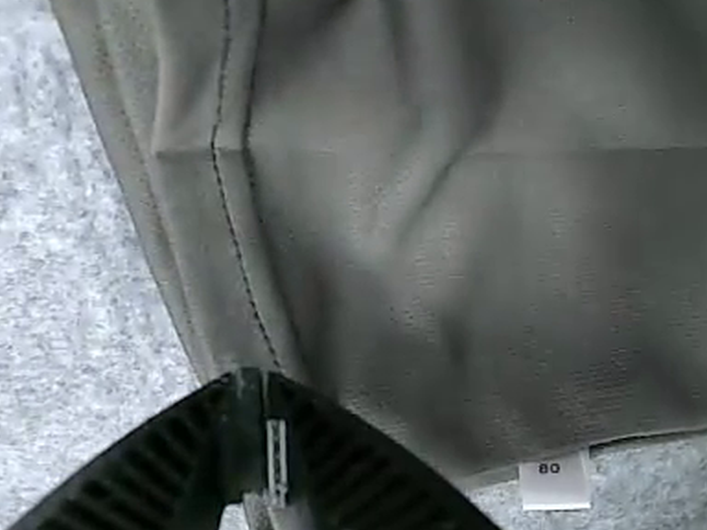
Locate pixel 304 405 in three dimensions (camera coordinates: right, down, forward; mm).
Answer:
(-7, 20, 120)

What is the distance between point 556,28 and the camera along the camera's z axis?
0.158 metres

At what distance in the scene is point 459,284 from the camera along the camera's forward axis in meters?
0.178

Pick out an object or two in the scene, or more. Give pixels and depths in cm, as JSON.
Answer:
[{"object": "small white tag", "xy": [555, 479], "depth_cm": 20.1}]

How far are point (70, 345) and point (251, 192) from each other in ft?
0.199

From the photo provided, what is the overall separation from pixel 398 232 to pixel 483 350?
36 mm

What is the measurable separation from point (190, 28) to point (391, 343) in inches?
3.18

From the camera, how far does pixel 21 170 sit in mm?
163

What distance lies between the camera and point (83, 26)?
0.147m

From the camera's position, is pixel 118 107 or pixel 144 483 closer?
pixel 144 483

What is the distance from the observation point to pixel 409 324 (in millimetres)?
182

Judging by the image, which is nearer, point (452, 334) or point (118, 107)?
point (118, 107)

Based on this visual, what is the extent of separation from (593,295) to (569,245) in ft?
0.047

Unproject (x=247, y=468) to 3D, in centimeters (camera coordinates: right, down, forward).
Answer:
(-1.5, 2.9, 12.1)

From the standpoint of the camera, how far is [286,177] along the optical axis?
161 mm

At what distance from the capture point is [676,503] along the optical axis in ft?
0.765

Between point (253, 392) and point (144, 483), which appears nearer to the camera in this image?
point (144, 483)

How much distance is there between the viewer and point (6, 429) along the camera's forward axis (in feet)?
0.646
